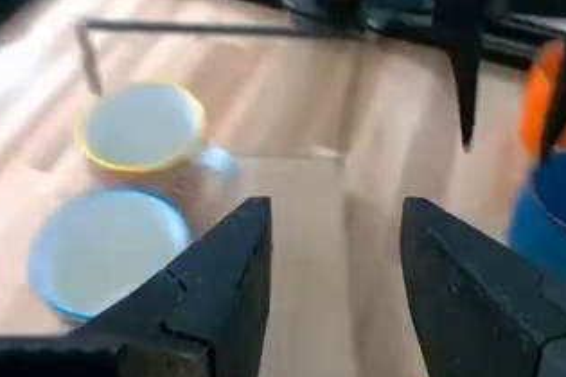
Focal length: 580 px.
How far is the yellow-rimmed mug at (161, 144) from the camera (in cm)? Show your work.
Actual size ≈ 7.9 cm
Opposite edges: (100, 180), (206, 119)
Size in pixels = √((206 - 100)² + (180 - 119)²) = 122 px
Distance = focal length · actual size / size in pixels = 580 · 7.9 / 122 = 37.6 cm
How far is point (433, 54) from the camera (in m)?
0.703
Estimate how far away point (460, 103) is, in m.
0.338
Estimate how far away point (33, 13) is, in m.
0.719
